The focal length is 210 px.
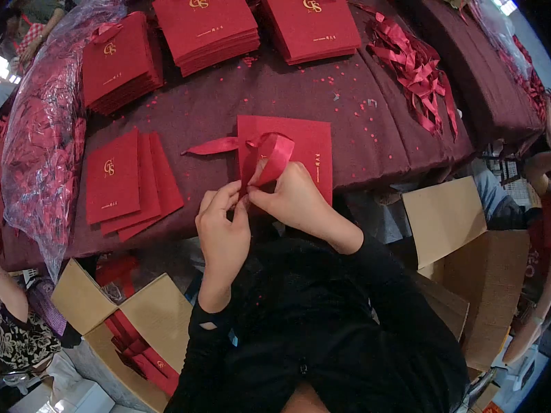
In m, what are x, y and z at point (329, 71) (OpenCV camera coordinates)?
(0.097, -0.234, 0.305)

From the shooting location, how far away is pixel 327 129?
30.2cm

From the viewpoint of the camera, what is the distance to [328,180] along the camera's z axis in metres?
0.30

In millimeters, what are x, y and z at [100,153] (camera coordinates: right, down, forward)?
(-313, -97, 276)

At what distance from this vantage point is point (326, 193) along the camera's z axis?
301mm

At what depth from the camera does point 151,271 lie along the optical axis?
40.14 inches

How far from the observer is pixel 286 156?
21.5 cm

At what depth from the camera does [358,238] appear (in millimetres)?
260

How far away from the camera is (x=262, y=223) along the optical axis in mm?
364

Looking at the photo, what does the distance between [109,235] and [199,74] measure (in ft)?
1.05

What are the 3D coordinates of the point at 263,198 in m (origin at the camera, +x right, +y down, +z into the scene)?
(-0.014, -0.009, 0.246)

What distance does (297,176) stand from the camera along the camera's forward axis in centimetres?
23.2

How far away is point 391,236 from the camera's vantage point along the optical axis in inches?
43.35

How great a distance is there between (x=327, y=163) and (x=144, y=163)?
0.28 m
